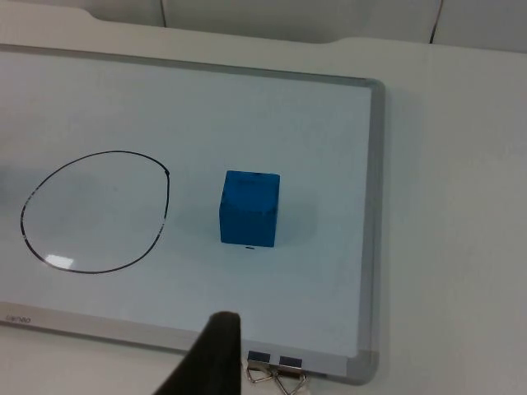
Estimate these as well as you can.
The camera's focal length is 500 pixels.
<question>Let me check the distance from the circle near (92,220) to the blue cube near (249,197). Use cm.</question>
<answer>16.3 cm</answer>
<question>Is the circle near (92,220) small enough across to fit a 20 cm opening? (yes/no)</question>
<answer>Yes</answer>
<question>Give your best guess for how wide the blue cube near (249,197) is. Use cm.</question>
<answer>4.9 cm</answer>
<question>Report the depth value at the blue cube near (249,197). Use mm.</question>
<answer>438 mm</answer>
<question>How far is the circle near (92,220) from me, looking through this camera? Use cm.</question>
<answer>48.9 cm</answer>
